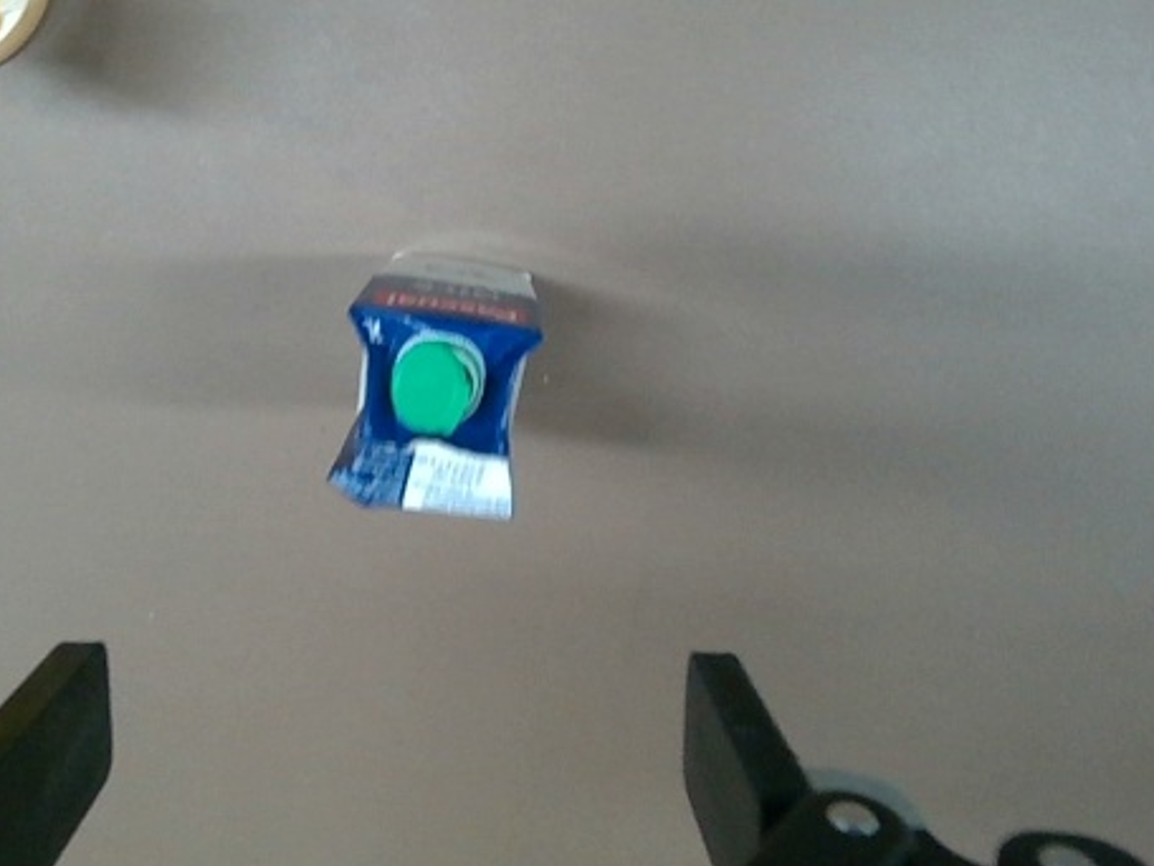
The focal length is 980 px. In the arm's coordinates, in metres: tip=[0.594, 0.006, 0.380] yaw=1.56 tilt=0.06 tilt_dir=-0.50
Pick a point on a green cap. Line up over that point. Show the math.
Green cap: pixel (439, 376)
Spot straight below the gripper: (447, 434)
Error right in the image ≈ -0.002 m
Error up in the image ≈ 0.022 m
Image right, in the arm's axes = (cos(yaw), sin(yaw)) = (cos(1.56), sin(1.56)) = (0.011, 1.000)
Image up, in the arm's axes = (-sin(yaw), cos(yaw)) = (-1.000, 0.011)
Move = error right · image right + error up · image up = -0.002 · (0.011, 1.000) + 0.022 · (-1.000, 0.011) = (-0.022, -0.002) m
Goal = tip + move = (0.594, 0.006) + (-0.022, -0.002) = (0.572, 0.004) m
Length of the move = √((-0.022)² + (-0.002)²) = 0.022 m
Lined up before moving (within 0.02 m)? 0.022 ≥ 0.02, so no
